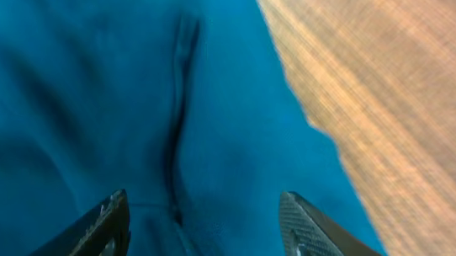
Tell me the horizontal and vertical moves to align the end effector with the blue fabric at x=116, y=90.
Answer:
Left: 57 mm; up: 10 mm.
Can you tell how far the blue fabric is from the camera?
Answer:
163 mm.
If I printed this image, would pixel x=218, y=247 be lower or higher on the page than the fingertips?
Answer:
Lower.
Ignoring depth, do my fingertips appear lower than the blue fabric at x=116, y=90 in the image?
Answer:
Yes.
